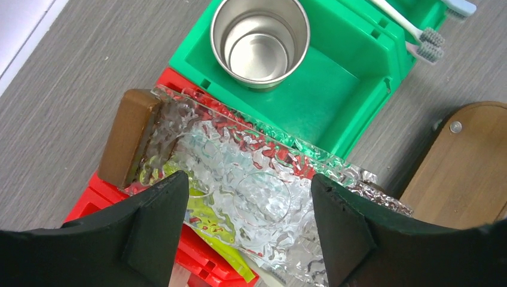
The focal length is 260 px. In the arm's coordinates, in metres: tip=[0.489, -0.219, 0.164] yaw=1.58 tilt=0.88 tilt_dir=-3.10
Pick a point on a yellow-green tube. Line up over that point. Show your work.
Yellow-green tube: at (224, 254)
Spot straight below the gripper: (255, 162)
Error right in the image ~ -0.024 m
Error up in the image ~ -0.073 m
Image right, in the arm's axes = (cos(yaw), sin(yaw)) = (cos(1.58), sin(1.58)) = (-0.009, 1.000)
Image up, in the arm's axes = (-sin(yaw), cos(yaw)) = (-1.000, -0.009)
Move = error right * image right + error up * image up = -0.024 * (-0.009, 1.000) + (-0.073) * (-1.000, -0.009) = (0.073, -0.023) m
New position = tip + move = (0.489, -0.219) + (0.073, -0.023) = (0.562, -0.242) m
Length of the move = sqrt(0.073**2 + (-0.023)**2) = 0.077 m
Lined up to begin with (within 0.02 m)? 0.077 >= 0.02, so no
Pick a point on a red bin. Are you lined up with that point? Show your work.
Red bin: at (90, 200)
Spot straight below the gripper: (255, 162)
Error right in the image ~ -0.136 m
Error up in the image ~ -0.029 m
Image right, in the arm's axes = (cos(yaw), sin(yaw)) = (cos(1.58), sin(1.58)) = (-0.009, 1.000)
Image up, in the arm's axes = (-sin(yaw), cos(yaw)) = (-1.000, -0.009)
Move = error right * image right + error up * image up = -0.136 * (-0.009, 1.000) + (-0.029) * (-1.000, -0.009) = (0.030, -0.136) m
New position = tip + move = (0.489, -0.219) + (0.030, -0.136) = (0.519, -0.355) m
Length of the move = sqrt(0.030**2 + (-0.136)**2) = 0.139 m
Lined up (within 0.02 m)? 0.139 >= 0.02, so no
